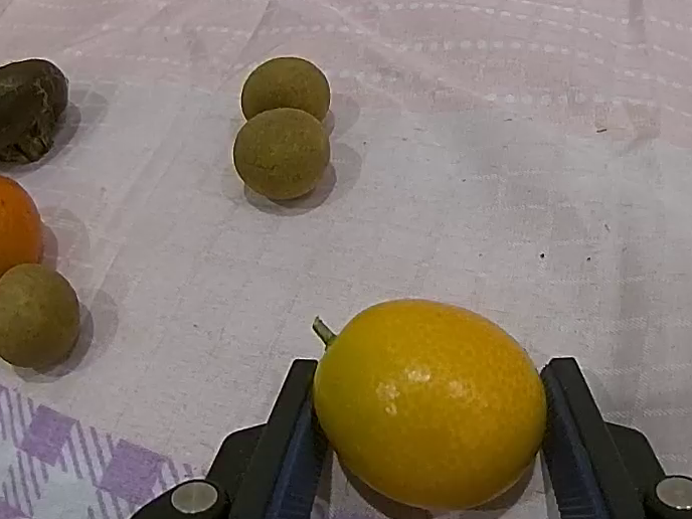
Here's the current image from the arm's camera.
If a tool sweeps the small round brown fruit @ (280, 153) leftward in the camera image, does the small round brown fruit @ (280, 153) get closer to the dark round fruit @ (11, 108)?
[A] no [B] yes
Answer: B
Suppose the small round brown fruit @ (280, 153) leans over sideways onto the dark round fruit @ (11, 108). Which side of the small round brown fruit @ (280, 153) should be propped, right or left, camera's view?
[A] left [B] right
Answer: A
